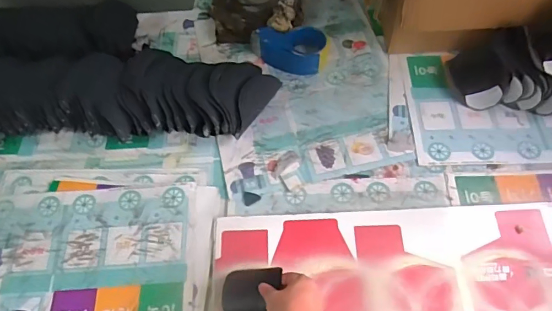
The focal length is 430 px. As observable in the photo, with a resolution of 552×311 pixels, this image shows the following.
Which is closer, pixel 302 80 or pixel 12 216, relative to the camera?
pixel 12 216

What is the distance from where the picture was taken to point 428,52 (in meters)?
0.962

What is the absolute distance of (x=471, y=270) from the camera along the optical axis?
71.2 centimetres

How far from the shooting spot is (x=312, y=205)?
0.778 meters

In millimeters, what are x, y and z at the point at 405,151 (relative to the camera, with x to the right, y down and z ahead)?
(250, -7, 836)

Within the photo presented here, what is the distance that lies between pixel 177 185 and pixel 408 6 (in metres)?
0.563

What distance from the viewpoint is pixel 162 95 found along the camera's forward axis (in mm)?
814

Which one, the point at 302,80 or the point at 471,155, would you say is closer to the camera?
the point at 471,155

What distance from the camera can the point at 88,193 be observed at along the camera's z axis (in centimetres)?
81.1

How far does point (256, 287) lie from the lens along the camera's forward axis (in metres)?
0.666

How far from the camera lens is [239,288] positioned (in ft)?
2.196

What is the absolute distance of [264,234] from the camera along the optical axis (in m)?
0.746

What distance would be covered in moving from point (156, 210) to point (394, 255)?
42.3 cm

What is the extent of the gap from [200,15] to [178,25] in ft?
0.195

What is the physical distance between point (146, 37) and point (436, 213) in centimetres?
75.6

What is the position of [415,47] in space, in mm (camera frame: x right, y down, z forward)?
(305, -236, 947)

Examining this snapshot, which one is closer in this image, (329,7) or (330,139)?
(330,139)

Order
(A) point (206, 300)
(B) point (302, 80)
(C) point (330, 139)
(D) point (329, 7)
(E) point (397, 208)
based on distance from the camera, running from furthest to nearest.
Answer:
(D) point (329, 7), (B) point (302, 80), (C) point (330, 139), (E) point (397, 208), (A) point (206, 300)

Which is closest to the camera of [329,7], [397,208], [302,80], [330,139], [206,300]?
[206,300]

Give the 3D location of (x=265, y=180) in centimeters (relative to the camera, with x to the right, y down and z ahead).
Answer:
(-1.9, 4.7, 81.4)

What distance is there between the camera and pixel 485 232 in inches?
29.32

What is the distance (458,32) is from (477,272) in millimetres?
505

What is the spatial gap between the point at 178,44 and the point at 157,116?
286mm
